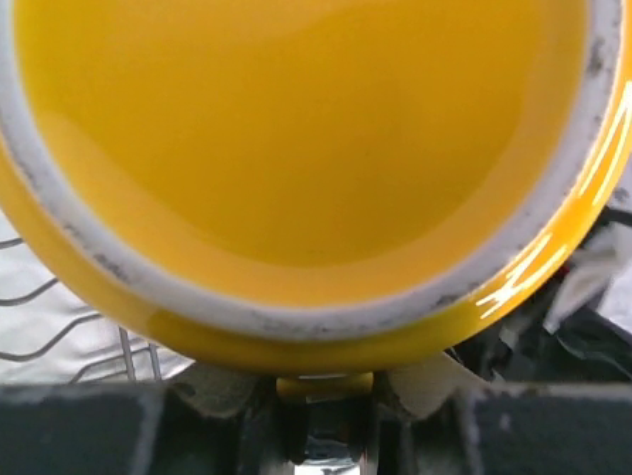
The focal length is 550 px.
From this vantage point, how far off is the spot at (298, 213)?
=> about 75 mm
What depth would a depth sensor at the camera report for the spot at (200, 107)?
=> about 78 mm
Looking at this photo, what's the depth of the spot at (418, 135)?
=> about 74 mm
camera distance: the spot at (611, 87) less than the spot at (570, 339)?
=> yes
